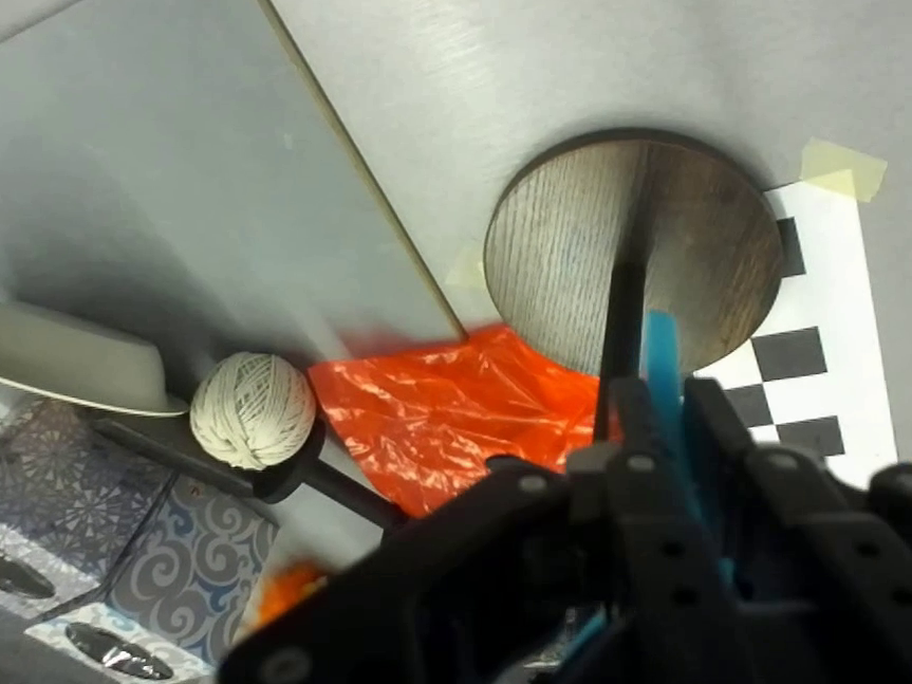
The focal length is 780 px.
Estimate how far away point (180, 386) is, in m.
0.59
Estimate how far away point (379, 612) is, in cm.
9.3
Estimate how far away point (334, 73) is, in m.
0.40
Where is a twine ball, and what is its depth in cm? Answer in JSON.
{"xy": [255, 407], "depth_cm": 50.3}
